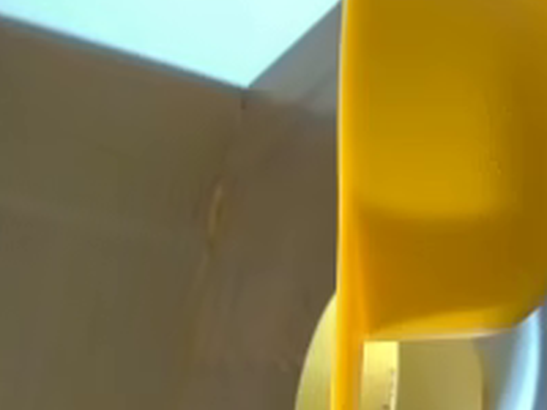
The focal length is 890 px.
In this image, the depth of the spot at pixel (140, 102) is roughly 116 cm.
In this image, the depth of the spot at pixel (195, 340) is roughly 110 cm.
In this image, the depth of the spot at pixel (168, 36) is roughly 108 cm.
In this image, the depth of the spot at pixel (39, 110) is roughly 113 cm.
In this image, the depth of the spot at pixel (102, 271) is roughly 112 cm.
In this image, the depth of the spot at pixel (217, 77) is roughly 119 cm.
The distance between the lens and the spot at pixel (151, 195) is 115 cm.
